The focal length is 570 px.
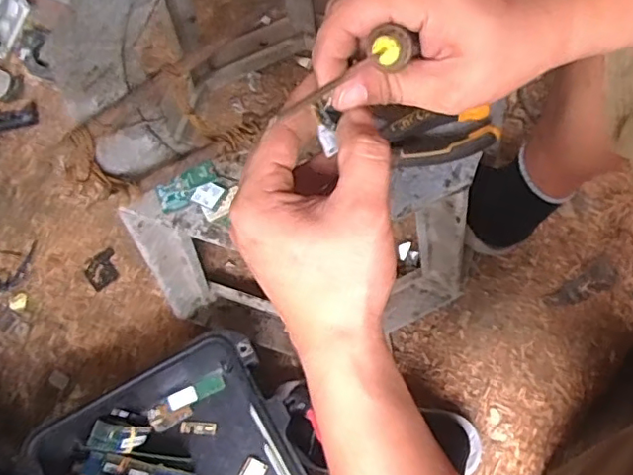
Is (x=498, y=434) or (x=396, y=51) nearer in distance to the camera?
(x=396, y=51)

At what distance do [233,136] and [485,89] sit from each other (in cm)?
27.1

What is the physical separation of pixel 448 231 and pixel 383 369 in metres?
0.345

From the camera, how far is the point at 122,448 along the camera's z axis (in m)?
0.707

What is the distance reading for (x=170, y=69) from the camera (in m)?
0.504

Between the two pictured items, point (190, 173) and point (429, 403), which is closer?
point (190, 173)

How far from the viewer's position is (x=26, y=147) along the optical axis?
2.983ft

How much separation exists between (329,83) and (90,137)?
0.286 metres

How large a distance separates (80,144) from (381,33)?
1.043 feet

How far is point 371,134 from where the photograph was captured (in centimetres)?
25.8

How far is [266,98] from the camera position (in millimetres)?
901

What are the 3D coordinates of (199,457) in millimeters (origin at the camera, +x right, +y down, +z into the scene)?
(-150, 284, 748)

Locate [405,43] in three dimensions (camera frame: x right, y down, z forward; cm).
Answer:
(3.8, -8.4, 24.5)

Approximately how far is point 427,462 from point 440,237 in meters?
0.385

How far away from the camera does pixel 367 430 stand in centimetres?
24.4

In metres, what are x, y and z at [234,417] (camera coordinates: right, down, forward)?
(-0.108, 0.239, 0.770)

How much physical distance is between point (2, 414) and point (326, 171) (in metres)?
0.691

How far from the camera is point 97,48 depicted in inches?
20.48

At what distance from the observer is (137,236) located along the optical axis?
563 millimetres

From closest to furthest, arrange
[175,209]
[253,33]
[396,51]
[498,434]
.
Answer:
[396,51] → [175,209] → [498,434] → [253,33]

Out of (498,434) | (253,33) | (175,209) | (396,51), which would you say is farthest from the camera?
(253,33)

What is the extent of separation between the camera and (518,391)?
76.4 cm
